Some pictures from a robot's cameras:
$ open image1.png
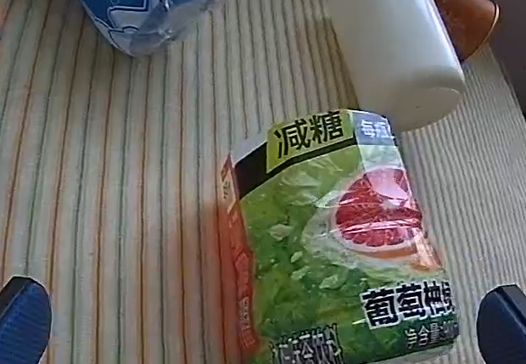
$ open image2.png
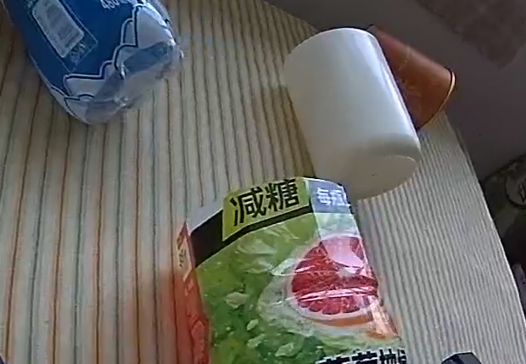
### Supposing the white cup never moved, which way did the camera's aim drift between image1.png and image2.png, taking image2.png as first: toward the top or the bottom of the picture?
the bottom

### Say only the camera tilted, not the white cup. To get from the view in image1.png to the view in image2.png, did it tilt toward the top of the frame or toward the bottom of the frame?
toward the top of the frame

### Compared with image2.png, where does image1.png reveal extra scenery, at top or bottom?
bottom

